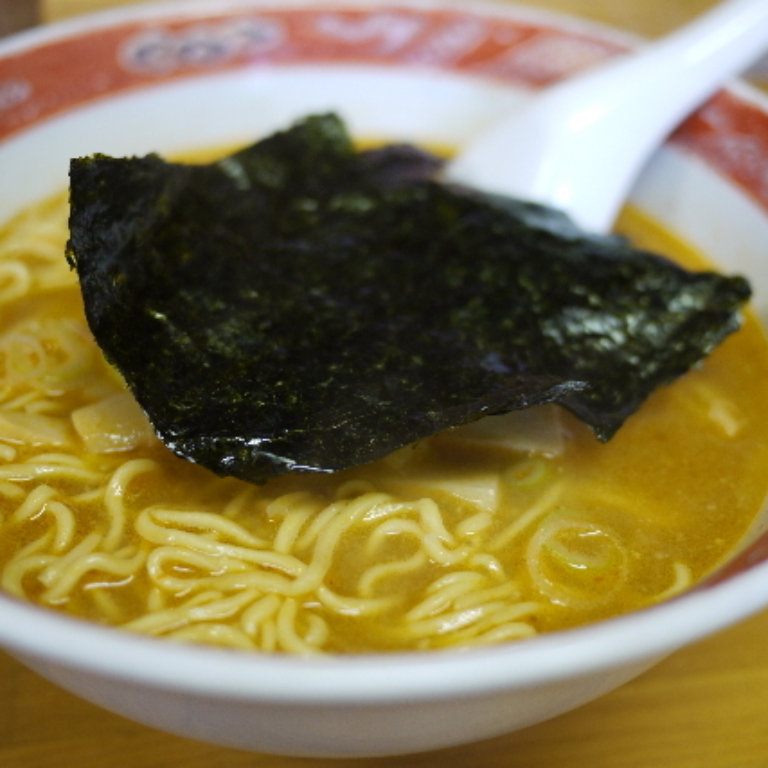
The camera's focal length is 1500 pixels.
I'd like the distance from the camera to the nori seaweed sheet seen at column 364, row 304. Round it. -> 28 centimeters.
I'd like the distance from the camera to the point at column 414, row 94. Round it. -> 35 centimeters.
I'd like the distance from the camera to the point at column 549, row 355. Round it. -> 27 centimeters.
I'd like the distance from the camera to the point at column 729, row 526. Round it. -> 26 centimeters.
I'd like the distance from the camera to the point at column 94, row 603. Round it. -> 24 centimeters.
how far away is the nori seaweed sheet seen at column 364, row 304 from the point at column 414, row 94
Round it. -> Best guess: 9 centimeters.
